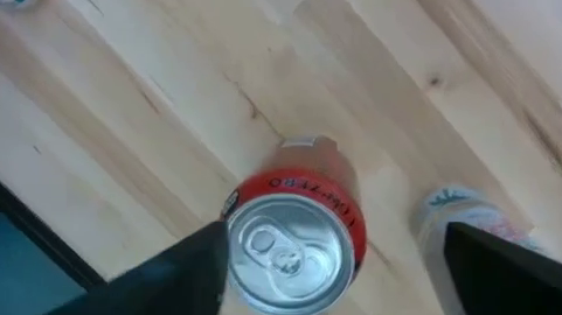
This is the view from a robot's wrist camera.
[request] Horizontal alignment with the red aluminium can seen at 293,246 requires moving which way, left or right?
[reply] left
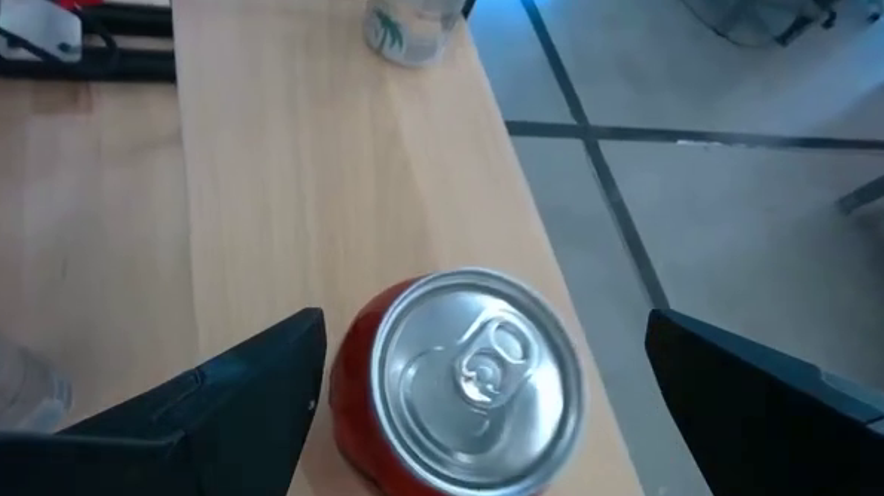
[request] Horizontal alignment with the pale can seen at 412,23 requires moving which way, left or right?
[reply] left
